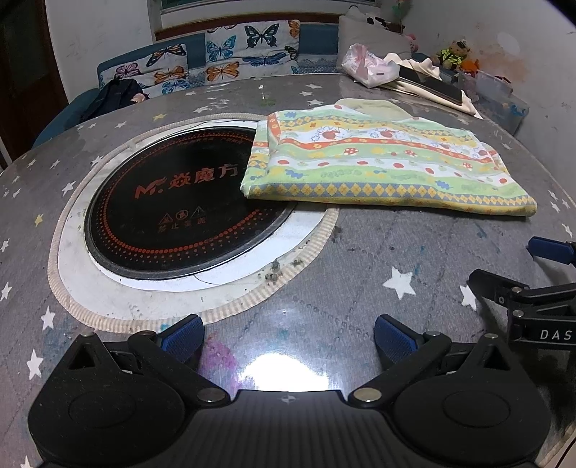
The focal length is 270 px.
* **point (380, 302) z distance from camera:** 169 millimeters
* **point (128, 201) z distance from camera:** 242 millimeters
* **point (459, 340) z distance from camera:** 148 millimeters
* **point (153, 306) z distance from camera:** 169 millimeters
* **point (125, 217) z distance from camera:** 227 millimeters
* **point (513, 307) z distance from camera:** 119 millimeters
